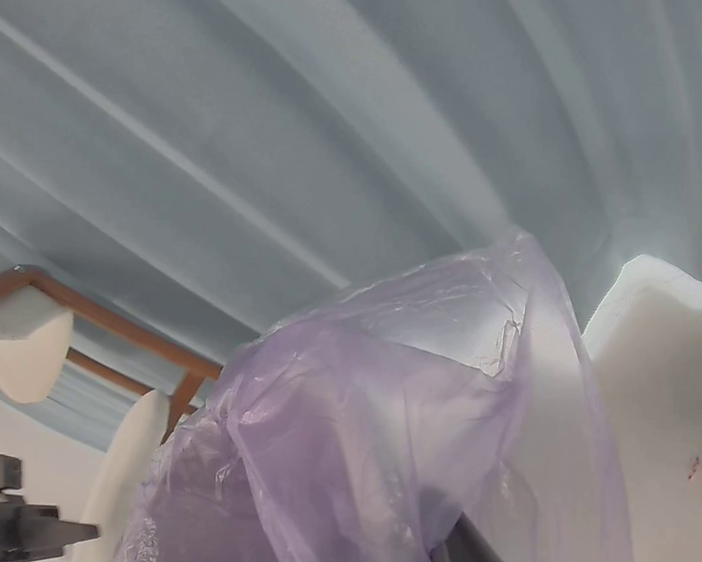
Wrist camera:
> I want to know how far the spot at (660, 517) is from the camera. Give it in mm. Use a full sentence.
The spot at (660, 517) appears at a camera distance of 237 millimetres.
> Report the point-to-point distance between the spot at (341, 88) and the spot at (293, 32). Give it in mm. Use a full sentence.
Measured point to point, the spot at (341, 88) and the spot at (293, 32) are 73 millimetres apart.
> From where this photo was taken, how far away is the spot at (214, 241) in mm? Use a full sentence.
Looking through the camera, the spot at (214, 241) is about 476 millimetres away.
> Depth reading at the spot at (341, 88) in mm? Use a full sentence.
Along the camera's viewing axis, the spot at (341, 88) is 334 millimetres out.
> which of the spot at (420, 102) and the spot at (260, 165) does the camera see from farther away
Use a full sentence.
Of the pair the spot at (420, 102) and the spot at (260, 165), the one farther out is the spot at (260, 165).
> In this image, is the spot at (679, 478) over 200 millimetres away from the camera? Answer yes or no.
Yes
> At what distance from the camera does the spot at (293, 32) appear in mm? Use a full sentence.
The spot at (293, 32) appears at a camera distance of 291 millimetres.
